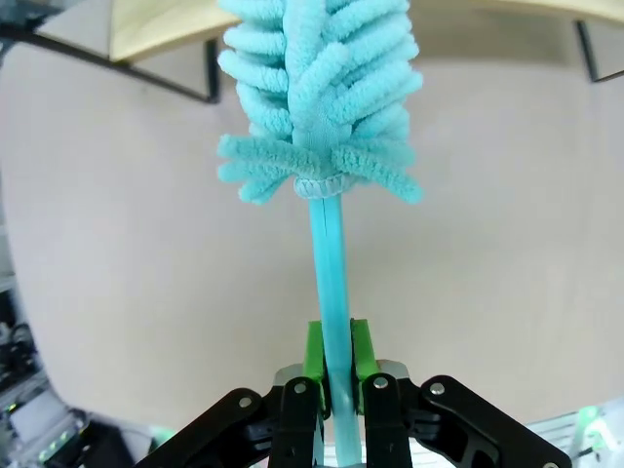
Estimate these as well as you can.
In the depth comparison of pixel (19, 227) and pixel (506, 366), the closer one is pixel (506, 366).
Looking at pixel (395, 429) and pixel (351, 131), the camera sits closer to pixel (395, 429).
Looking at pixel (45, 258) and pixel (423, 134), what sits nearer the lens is pixel (423, 134).
